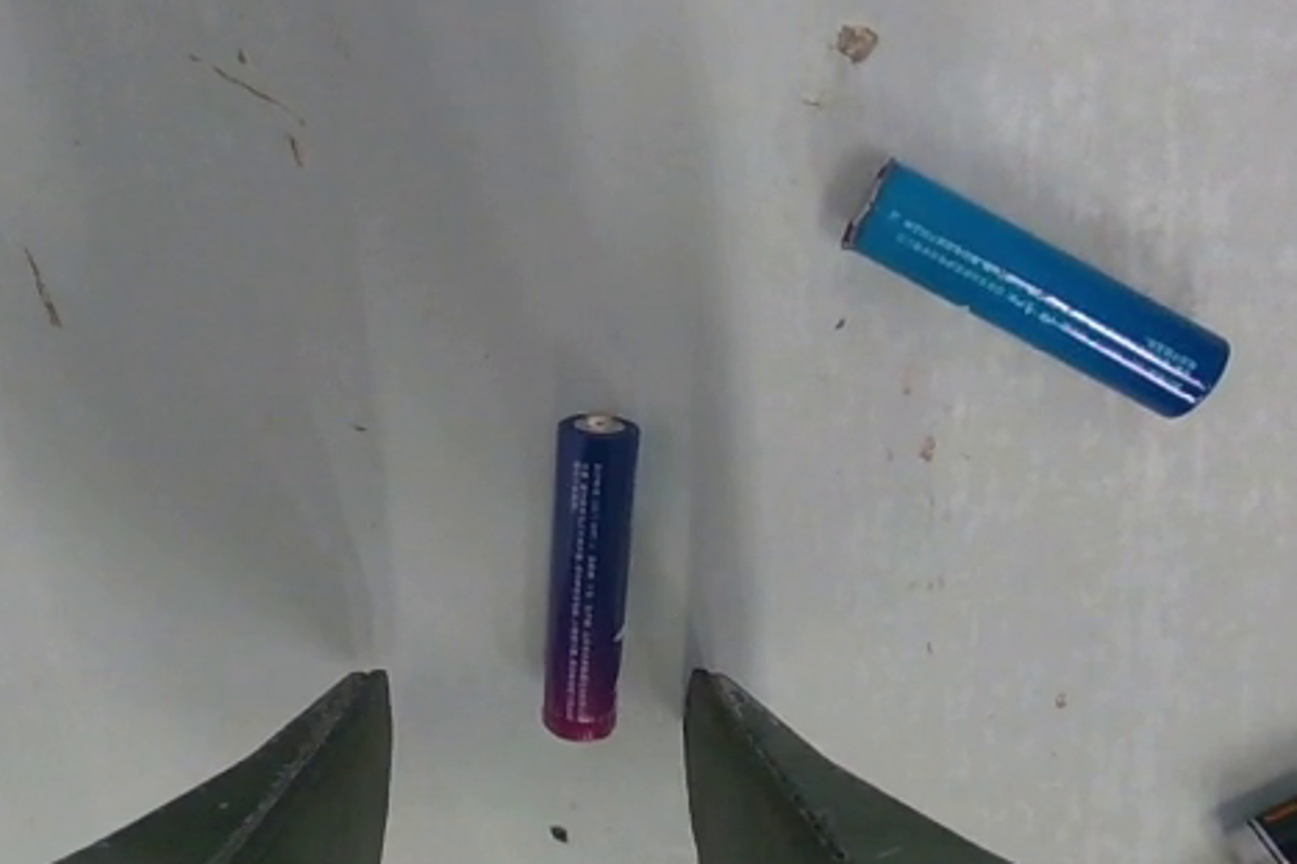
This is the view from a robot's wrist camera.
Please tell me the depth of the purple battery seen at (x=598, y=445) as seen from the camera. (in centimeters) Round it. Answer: 13 centimeters
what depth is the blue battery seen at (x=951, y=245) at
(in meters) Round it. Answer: 0.12 meters
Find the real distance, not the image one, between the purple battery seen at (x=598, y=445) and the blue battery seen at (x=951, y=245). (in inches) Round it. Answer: 2 inches
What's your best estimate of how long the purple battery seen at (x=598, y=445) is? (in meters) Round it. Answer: 0.04 meters
